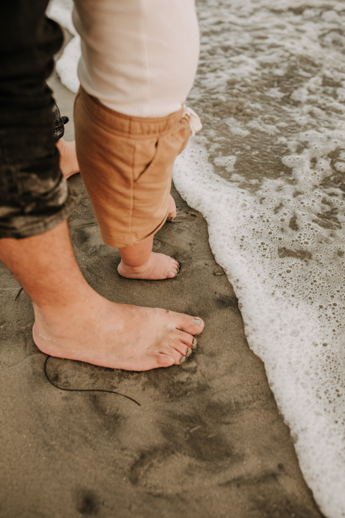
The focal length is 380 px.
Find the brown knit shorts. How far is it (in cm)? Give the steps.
Location: (127, 167)
Edge pixels: (117, 112), (137, 241)
Span in pixels = sqrt((137 - 117)**2 + (241 - 112)**2) = 131 px
Physical span ~ 19.8 cm
Depth = focal length * physical span / span in pixels = 380 * 19.8 / 131 = 57.4 cm
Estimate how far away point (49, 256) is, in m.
0.547
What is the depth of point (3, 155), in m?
0.440
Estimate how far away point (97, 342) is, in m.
0.708
